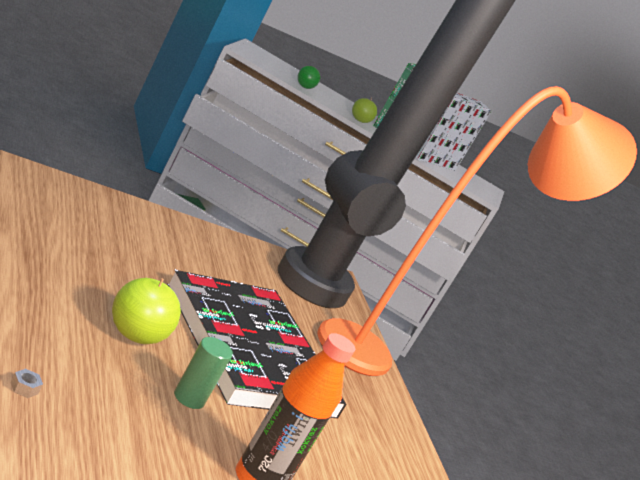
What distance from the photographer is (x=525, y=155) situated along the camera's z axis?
632.6 centimetres

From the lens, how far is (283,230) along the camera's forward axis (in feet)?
10.547

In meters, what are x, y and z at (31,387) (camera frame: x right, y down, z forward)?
(-0.283, 0.145, 1.077)

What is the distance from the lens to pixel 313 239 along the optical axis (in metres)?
1.587

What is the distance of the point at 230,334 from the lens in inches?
52.55

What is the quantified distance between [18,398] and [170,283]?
1.203 ft

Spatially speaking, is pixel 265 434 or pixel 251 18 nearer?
pixel 265 434

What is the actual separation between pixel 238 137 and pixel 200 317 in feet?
5.807

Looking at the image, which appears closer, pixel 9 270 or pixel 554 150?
pixel 9 270

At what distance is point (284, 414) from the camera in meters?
1.097

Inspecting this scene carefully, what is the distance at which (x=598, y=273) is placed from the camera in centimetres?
501.5

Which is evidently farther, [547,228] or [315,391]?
[547,228]

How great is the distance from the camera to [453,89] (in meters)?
1.479

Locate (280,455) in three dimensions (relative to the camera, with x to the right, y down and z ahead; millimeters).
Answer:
(-40, 218, 1109)

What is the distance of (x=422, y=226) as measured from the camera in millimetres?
3218

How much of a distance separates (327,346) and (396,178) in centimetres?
49.6

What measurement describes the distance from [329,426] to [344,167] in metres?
0.404
